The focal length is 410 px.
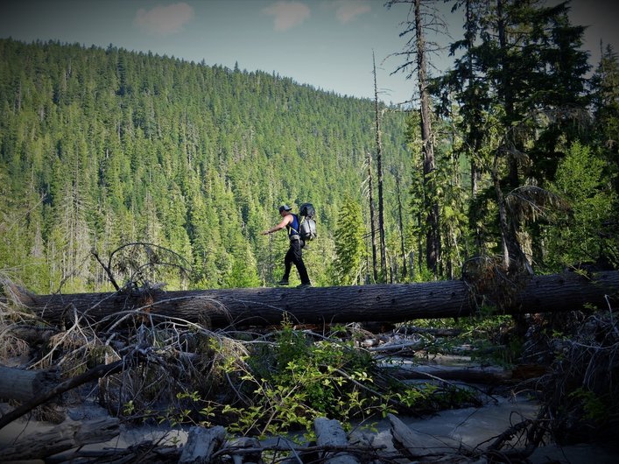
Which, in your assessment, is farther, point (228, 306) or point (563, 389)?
point (228, 306)

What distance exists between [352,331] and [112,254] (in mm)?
4655

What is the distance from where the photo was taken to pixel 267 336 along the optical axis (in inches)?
259

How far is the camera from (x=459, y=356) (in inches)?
375

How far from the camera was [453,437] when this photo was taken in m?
4.49

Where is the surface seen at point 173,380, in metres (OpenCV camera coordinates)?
(-1.62, 1.77, 4.87)

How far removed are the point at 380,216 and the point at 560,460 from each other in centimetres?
2630

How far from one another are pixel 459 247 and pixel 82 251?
193 feet

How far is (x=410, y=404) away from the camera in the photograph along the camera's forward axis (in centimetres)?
486

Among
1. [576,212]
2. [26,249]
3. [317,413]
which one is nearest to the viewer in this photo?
[317,413]

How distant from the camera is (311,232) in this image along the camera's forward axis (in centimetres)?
866

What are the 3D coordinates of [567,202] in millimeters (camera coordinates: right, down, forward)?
(5285, -599, 8517)

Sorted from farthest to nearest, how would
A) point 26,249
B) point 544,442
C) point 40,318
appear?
point 26,249, point 40,318, point 544,442

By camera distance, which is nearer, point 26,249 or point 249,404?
point 249,404

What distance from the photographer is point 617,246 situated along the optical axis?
697cm

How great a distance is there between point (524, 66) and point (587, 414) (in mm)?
15121

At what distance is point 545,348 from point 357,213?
105 ft

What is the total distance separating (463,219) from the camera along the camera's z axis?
21.9 m

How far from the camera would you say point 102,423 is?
284 cm

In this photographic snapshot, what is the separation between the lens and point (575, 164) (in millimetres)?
9494

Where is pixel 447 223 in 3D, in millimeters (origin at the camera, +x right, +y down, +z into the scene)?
(7441, -445, 22267)

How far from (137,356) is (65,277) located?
122 inches

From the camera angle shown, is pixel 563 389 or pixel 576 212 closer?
pixel 563 389
